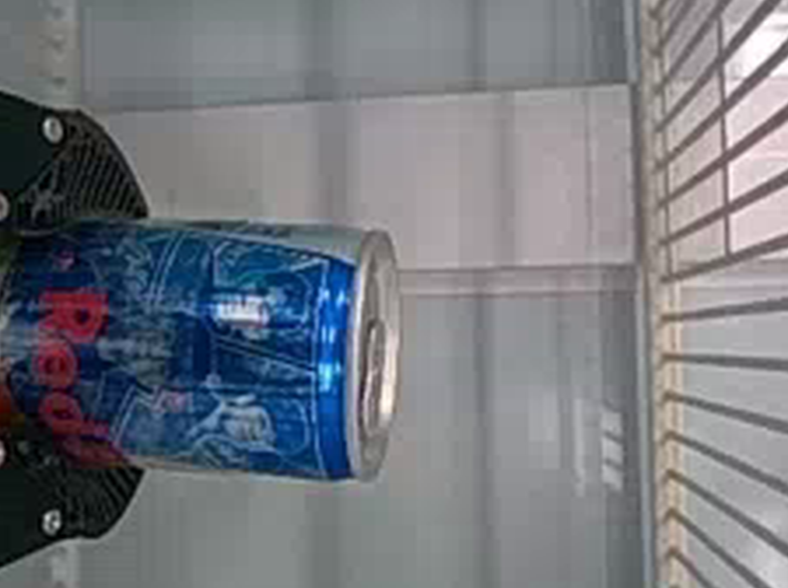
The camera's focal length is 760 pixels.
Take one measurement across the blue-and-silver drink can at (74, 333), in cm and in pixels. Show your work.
Real span ≈ 4.6 cm
Opposite edges: (70, 452), (78, 224)
Span in pixels = √((78 − 70)² + (452 − 224)²) = 228 px
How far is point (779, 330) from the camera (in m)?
0.35
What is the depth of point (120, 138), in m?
0.37
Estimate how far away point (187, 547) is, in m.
0.37
